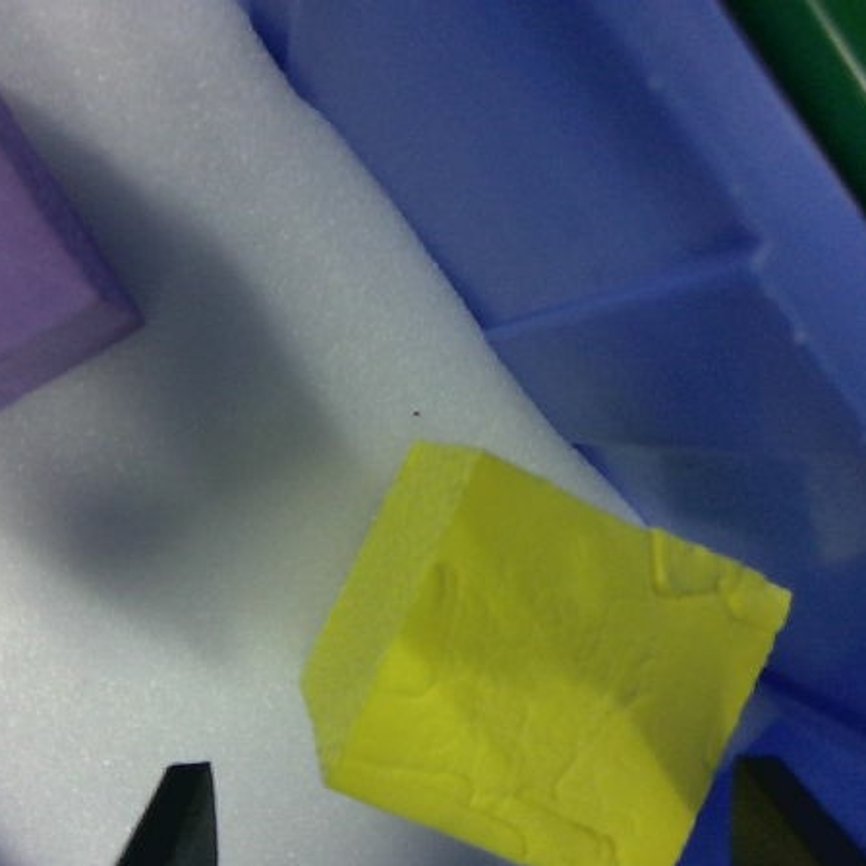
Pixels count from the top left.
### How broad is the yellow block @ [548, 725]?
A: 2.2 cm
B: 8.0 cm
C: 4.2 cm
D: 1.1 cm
B: 8.0 cm

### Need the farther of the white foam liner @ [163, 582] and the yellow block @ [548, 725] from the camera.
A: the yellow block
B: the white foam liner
B: the white foam liner

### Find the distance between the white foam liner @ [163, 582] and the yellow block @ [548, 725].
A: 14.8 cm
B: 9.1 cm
B: 9.1 cm

